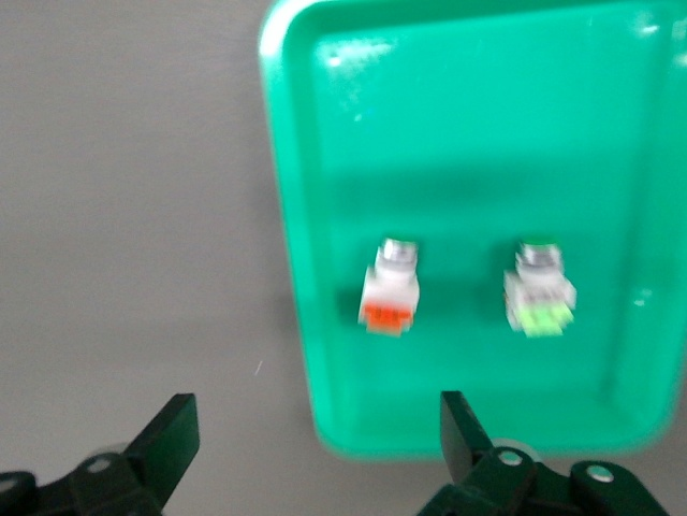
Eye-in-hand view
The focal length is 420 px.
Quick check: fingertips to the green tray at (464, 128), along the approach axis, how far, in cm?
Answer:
roughly 11.5 cm
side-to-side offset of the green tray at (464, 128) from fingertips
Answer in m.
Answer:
0.085 m right
